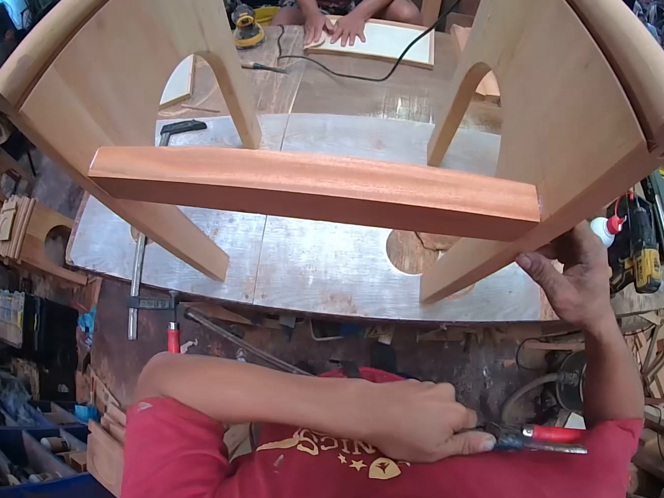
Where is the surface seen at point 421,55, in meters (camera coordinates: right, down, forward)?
(0.269, -0.593, 0.799)

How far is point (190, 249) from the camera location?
0.457 metres

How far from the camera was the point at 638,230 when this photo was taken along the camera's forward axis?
0.413m

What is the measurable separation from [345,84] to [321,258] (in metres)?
0.503

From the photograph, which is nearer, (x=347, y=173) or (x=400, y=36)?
(x=347, y=173)

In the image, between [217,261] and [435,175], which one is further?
[217,261]

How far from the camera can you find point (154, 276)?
0.638 metres

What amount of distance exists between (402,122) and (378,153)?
4.83 inches

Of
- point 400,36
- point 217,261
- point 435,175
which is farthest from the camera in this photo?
point 400,36

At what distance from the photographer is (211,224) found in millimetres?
664

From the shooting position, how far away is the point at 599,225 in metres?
0.466

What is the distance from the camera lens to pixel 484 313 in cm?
57.8

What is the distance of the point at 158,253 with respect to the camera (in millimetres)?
654

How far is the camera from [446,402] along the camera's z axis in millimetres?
242

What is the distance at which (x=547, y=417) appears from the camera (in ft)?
3.997

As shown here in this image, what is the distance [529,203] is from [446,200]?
7.2cm

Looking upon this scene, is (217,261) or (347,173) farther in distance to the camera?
(217,261)

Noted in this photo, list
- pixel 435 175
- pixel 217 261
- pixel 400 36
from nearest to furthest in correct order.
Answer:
1. pixel 435 175
2. pixel 217 261
3. pixel 400 36

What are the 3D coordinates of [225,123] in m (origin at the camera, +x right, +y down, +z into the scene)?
(-0.290, -0.330, 0.758)

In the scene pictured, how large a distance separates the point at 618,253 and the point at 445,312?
1.720 ft

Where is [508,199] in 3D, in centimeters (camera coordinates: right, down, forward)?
(13.1, -3.6, 20.6)

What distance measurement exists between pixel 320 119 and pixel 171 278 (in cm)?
52.3

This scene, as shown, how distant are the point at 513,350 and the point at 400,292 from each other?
1094mm
